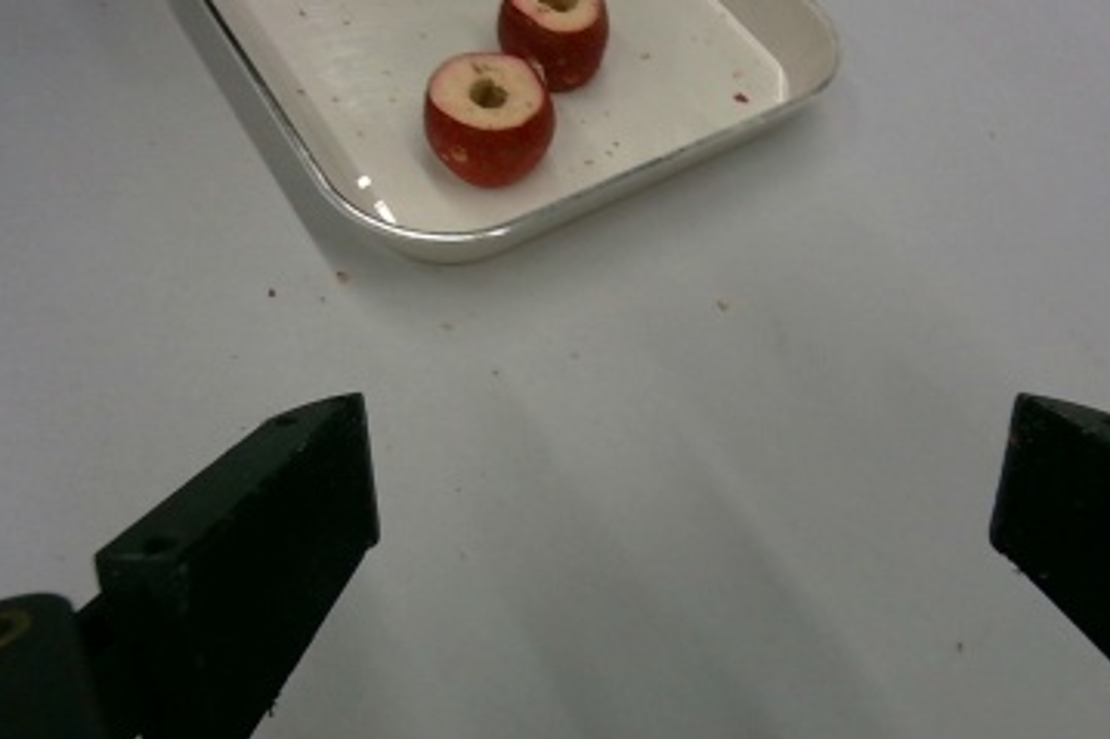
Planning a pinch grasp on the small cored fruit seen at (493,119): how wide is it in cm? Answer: 3.0
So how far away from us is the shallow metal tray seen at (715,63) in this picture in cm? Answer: 20.2
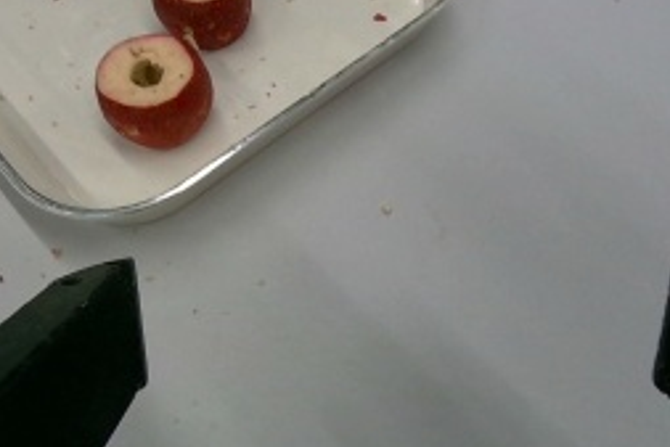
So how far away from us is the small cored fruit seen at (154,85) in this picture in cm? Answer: 15.1
